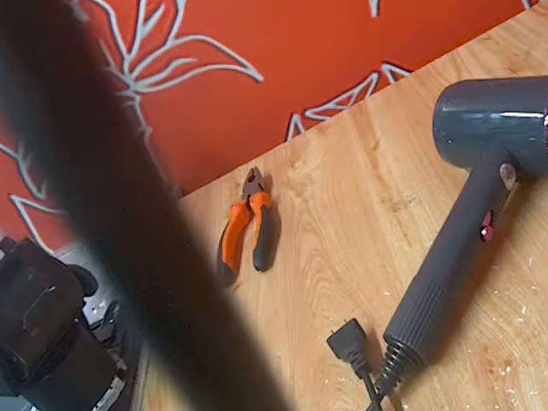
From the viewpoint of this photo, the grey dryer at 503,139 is 0.413 m away.
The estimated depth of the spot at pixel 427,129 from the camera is 0.578 m.
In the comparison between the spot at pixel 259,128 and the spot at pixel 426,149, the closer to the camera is the spot at pixel 426,149.
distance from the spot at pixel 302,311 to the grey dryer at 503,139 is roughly 0.208 m
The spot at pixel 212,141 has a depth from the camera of 0.772 m.
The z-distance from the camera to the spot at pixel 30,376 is 0.475 m.
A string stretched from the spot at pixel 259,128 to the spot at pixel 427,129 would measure 0.260 m.
